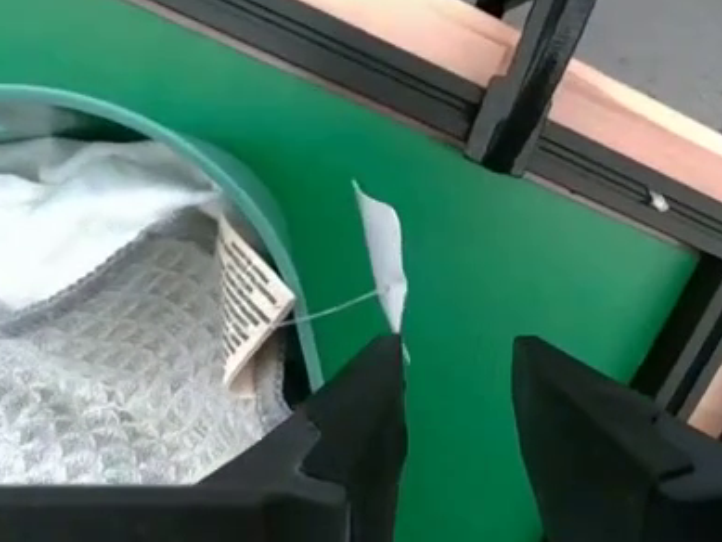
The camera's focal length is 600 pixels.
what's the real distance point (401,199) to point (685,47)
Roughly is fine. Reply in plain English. Approximately 98 centimetres.
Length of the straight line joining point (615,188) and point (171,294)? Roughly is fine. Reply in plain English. My estimate is 16 centimetres.
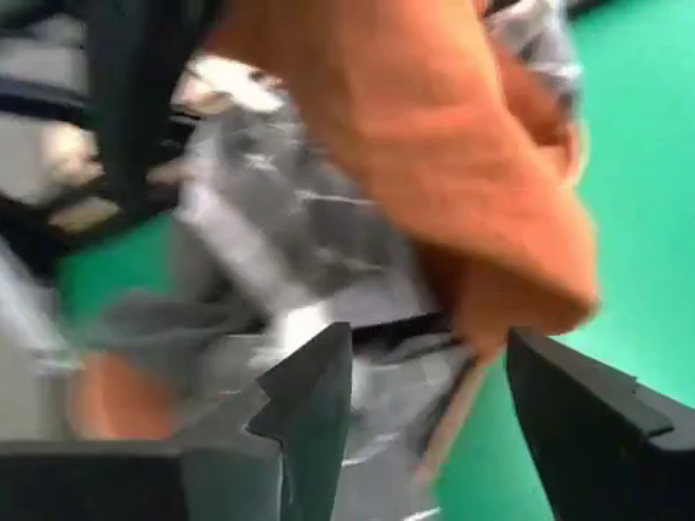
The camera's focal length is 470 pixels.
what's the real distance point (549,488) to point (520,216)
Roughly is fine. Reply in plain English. Approximately 7 centimetres.
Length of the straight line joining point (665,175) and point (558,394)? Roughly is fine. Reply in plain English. My estimate is 34 centimetres.
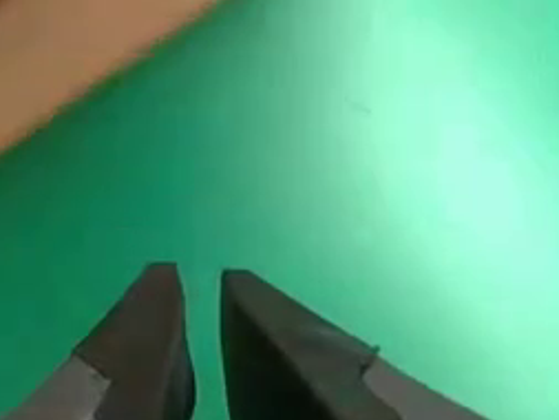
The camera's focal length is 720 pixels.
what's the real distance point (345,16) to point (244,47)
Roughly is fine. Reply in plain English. Approximately 4 centimetres.
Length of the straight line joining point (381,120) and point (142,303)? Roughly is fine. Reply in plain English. My estimate is 17 centimetres.
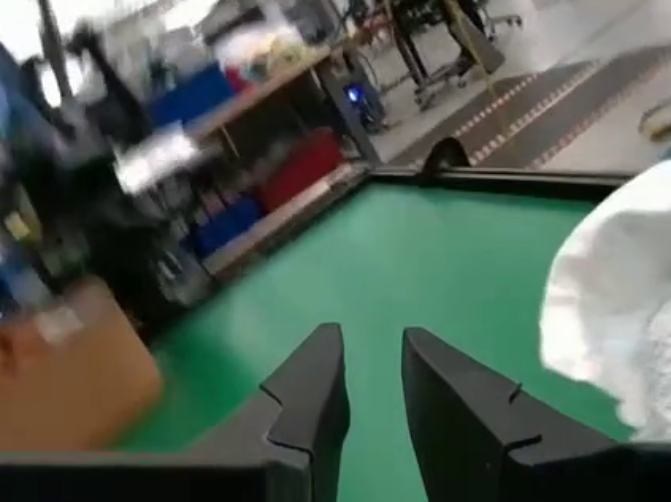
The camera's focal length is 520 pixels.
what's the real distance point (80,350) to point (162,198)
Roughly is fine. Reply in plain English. Approximately 18 centimetres.
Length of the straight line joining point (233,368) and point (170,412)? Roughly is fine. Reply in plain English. My estimate is 7 centimetres.
